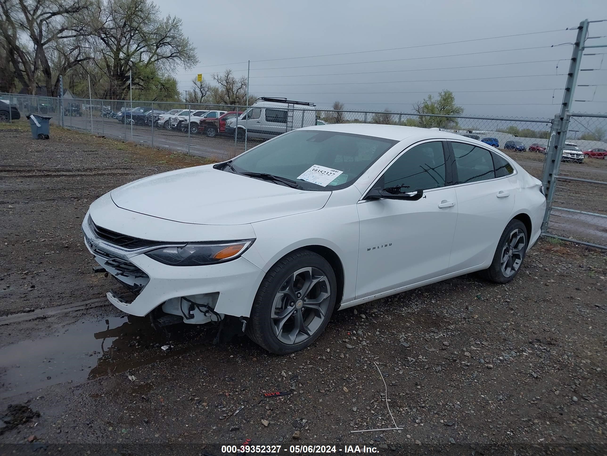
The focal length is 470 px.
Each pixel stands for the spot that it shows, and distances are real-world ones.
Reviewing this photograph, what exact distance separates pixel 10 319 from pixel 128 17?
48809 millimetres

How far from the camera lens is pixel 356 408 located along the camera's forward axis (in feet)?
9.50

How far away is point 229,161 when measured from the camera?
189 inches

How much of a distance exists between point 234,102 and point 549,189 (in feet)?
150

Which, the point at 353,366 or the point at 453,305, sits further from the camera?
the point at 453,305

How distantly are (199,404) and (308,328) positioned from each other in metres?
0.98

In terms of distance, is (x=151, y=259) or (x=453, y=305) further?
(x=453, y=305)

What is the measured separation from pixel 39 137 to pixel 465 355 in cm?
1984

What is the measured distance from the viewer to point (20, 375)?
295 cm

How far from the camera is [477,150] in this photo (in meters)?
4.79

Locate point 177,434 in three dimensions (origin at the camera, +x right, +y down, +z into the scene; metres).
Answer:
(-0.69, 1.13, 2.55)

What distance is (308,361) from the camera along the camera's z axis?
11.1ft

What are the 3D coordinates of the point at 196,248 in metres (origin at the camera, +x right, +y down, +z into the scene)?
(-0.66, 0.13, 2.88)

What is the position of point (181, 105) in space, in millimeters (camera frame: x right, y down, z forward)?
(-4346, -4355, 16594)

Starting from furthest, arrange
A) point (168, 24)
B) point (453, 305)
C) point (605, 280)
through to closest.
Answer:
1. point (168, 24)
2. point (605, 280)
3. point (453, 305)

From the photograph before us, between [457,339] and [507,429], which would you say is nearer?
[507,429]

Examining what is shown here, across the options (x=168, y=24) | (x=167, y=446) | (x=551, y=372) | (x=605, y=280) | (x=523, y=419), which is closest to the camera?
(x=167, y=446)

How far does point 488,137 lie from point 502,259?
15.0ft

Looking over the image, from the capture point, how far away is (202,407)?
2.79 meters

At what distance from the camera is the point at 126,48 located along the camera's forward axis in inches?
1884

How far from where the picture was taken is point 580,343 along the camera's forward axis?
4.01m

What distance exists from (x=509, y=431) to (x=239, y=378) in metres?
1.70

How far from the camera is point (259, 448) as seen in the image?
8.25 ft
